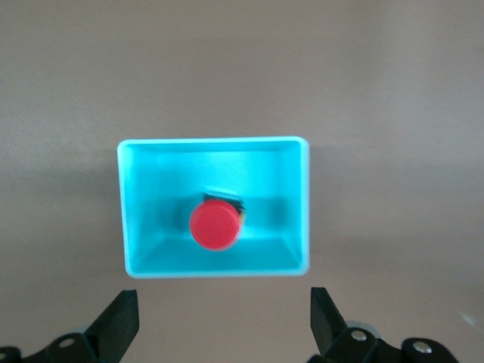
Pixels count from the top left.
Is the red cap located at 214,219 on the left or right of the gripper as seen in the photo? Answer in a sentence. In the photo, the red cap located at 214,219 is found to the left of the gripper.
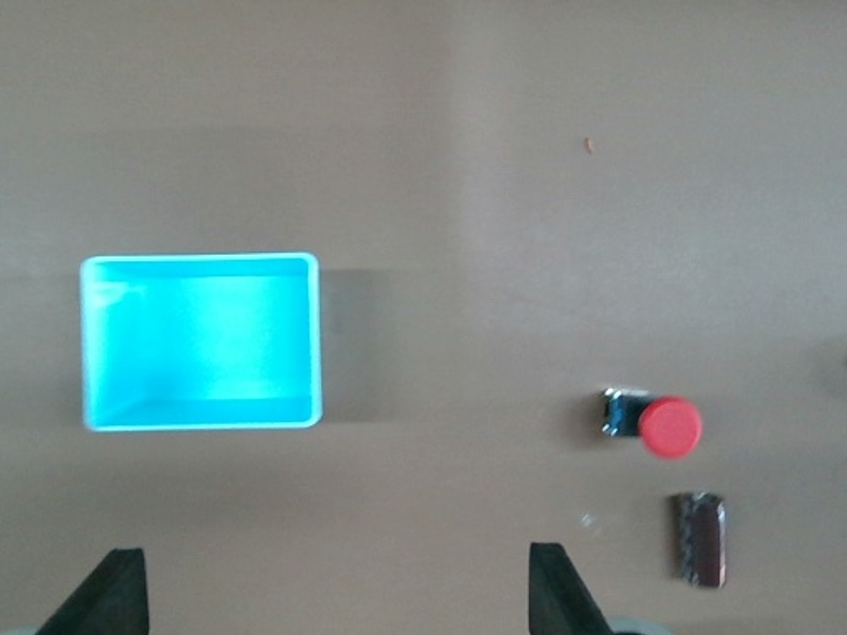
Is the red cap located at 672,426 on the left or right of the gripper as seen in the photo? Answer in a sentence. In the photo, the red cap located at 672,426 is found to the right of the gripper.
